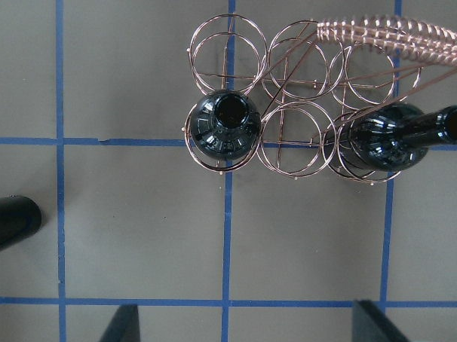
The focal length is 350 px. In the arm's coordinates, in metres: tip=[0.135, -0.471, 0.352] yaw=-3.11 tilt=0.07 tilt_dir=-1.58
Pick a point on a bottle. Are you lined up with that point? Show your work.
Bottle: pixel (225, 120)
Going straight down, the gripper lands at: (225, 214)
Gap right in the picture ≈ -0.006 m
Gap up in the picture ≈ 0.100 m
Picture right, in the arm's axes = (cos(yaw), sin(yaw)) = (cos(-3.11), sin(-3.11)) = (-1.000, -0.032)
Picture up, in the arm's axes = (-sin(yaw), cos(yaw)) = (0.032, -1.000)
Move = gap right * picture right + gap up * picture up = -0.006 * (-1.000, -0.032) + 0.100 * (0.032, -1.000) = (0.009, -0.100) m
Target = tip + move = (0.135, -0.471) + (0.009, -0.100) = (0.144, -0.571) m
Length of the move = sqrt(0.009^2 + (-0.100)^2) = 0.100 m
Lined up (within 0.02 m)? 0.100 >= 0.02, so no
